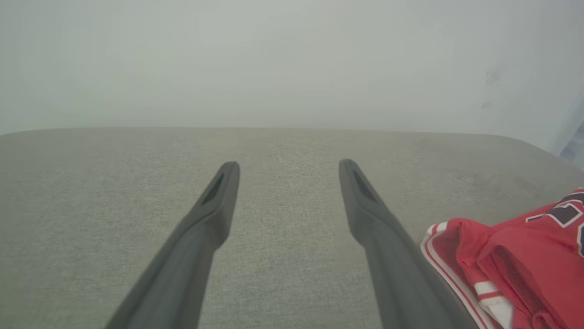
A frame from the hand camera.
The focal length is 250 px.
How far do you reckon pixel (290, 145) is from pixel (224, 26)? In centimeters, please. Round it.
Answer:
31
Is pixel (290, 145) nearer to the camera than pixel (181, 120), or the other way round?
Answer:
pixel (290, 145)
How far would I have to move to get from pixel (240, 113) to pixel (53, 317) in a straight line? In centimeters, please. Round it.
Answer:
50
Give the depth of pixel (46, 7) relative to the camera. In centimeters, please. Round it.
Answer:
44
